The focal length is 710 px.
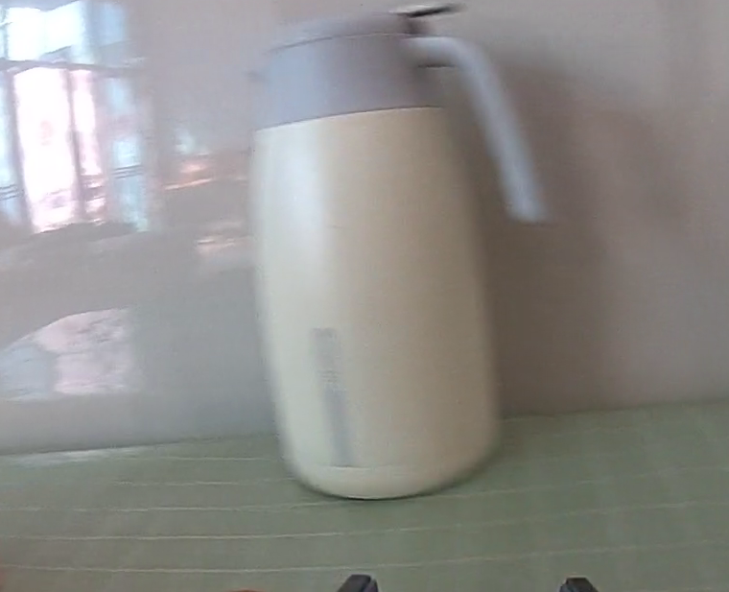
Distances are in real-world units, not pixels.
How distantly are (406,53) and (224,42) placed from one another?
0.604ft

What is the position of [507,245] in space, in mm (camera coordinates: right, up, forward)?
(95, 35, 472)

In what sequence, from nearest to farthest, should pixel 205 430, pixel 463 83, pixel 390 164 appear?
pixel 390 164, pixel 463 83, pixel 205 430

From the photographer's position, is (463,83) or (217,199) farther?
(217,199)

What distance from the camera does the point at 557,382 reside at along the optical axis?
482 millimetres

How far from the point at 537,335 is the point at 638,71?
0.638 feet

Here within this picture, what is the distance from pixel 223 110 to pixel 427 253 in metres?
0.219

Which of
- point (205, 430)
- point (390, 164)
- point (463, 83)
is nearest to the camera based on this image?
point (390, 164)

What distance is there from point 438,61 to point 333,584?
10.47 inches

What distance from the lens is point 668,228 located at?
44.8 cm

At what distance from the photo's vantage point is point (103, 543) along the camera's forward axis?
0.382 m

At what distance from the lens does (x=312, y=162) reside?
0.368m

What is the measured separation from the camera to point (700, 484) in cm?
33.8

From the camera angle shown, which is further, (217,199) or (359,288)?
(217,199)

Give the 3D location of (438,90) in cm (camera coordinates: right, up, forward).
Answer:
(3.8, 11.4, 38.4)

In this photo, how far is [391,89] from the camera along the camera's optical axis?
36.0 centimetres

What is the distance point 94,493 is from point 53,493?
0.038m

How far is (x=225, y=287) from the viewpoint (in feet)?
1.712

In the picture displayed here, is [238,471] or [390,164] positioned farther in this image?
[238,471]

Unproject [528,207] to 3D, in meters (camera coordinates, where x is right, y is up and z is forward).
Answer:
(0.082, 0.046, 0.357)

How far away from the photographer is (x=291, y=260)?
380mm

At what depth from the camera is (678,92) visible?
431 mm

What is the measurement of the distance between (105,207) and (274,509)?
0.281m
